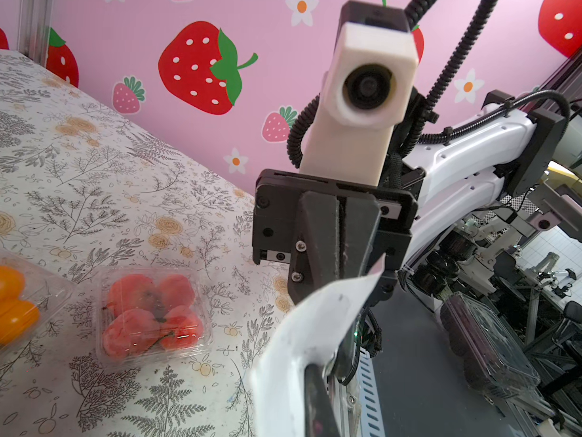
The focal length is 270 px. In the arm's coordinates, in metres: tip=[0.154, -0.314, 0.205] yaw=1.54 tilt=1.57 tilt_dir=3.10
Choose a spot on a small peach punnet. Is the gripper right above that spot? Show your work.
Small peach punnet: at (153, 314)
Going straight down, the gripper lands: below the picture
Error right in the picture ≈ -0.081 m
Error up in the picture ≈ 0.126 m
Picture right, in the arm's axes = (cos(yaw), sin(yaw)) = (cos(1.54), sin(1.54)) = (0.031, 1.000)
Picture up, in the arm's axes = (-sin(yaw), cos(yaw)) = (-1.000, 0.031)
Move = error right × picture right + error up × picture up = -0.081 × (0.031, 1.000) + 0.126 × (-1.000, 0.031) = (-0.129, -0.077) m
Goal = tip + move = (0.154, -0.314) + (-0.129, -0.077) = (0.025, -0.391) m
Length of the move = √((-0.129)² + (-0.077)²) = 0.150 m
Lined up (within 0.02 m)? 0.150 ≥ 0.02, so no
